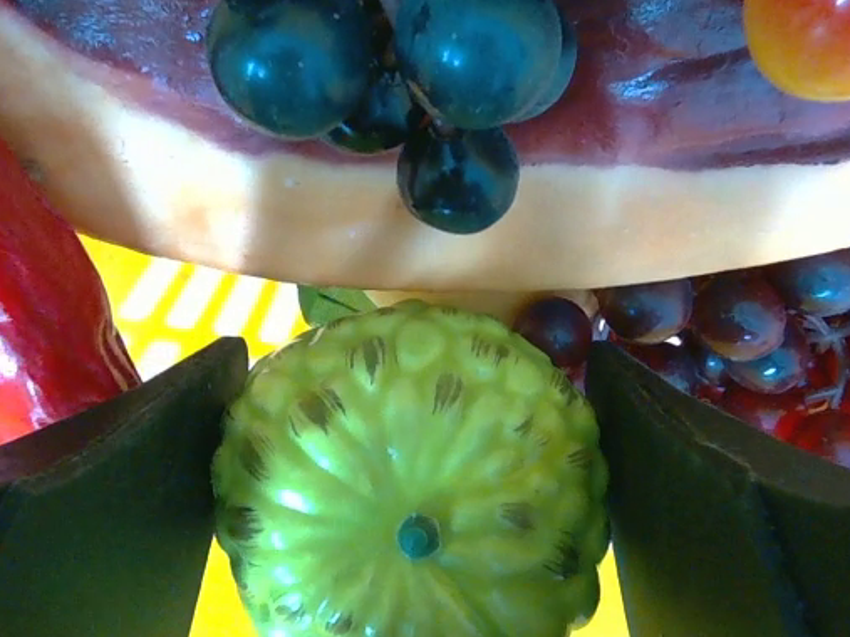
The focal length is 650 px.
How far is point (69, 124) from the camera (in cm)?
10.6
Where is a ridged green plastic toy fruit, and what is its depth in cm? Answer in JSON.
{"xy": [409, 466], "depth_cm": 9.7}
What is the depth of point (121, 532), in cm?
8.5
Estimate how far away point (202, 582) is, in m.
0.11
